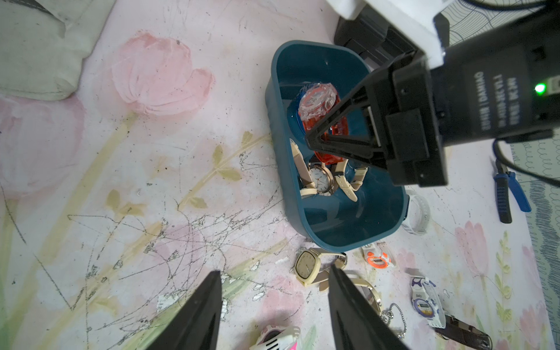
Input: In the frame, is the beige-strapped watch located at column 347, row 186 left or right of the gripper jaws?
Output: Right
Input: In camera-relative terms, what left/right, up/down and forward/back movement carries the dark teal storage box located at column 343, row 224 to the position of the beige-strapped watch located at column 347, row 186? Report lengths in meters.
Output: Right: 0.001 metres, then up: 0.052 metres, then back: 0.013 metres
